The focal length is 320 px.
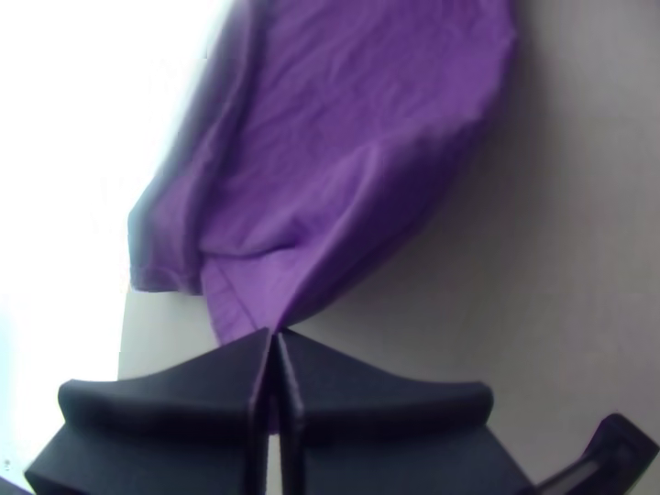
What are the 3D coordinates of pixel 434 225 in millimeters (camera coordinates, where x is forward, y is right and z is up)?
(193, 66, 14)

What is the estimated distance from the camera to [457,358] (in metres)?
0.168

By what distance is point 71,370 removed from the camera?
39.3 cm

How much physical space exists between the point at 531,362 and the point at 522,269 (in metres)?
0.053

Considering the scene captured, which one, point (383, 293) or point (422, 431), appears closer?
point (422, 431)

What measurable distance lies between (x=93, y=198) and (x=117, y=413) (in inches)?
21.83

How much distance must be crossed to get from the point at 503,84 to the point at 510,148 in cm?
4.8

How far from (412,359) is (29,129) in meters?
0.605

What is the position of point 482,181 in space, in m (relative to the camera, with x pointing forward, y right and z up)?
(0.181, 0.098, 0.041)

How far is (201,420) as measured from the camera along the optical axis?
0.036 m

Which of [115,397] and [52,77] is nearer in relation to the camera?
[115,397]

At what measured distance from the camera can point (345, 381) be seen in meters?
0.056

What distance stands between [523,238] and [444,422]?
15.9 cm

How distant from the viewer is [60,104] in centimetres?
35.1

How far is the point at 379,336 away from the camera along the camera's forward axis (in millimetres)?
197

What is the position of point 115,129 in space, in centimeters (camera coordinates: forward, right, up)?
(44.2, -37.5, 21.8)

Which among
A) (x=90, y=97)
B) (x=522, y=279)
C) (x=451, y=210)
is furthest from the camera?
(x=90, y=97)

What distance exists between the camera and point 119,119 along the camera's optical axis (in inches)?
17.54

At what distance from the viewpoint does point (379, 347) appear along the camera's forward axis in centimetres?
19.4

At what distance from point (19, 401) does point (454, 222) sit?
2.221 feet

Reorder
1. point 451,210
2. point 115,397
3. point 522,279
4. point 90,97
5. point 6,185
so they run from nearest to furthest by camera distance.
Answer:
point 115,397 < point 522,279 < point 451,210 < point 6,185 < point 90,97

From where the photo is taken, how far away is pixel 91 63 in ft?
1.240
